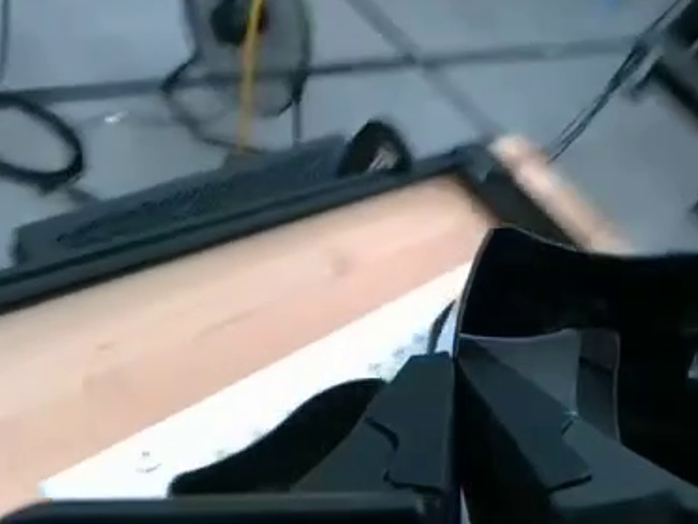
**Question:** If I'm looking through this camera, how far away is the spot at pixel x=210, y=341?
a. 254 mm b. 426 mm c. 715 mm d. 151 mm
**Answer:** b

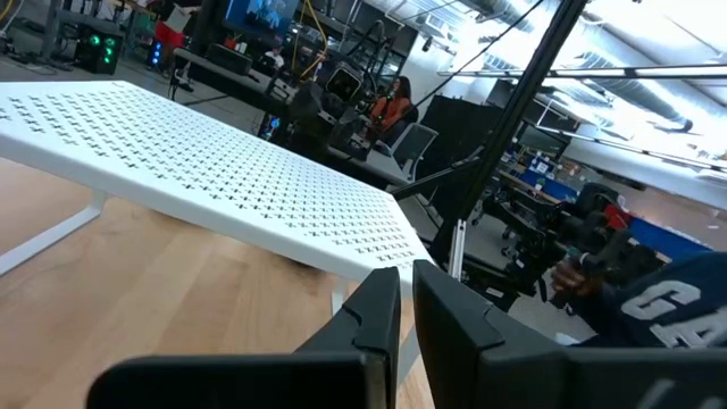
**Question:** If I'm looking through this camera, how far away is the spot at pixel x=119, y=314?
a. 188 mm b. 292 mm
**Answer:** b

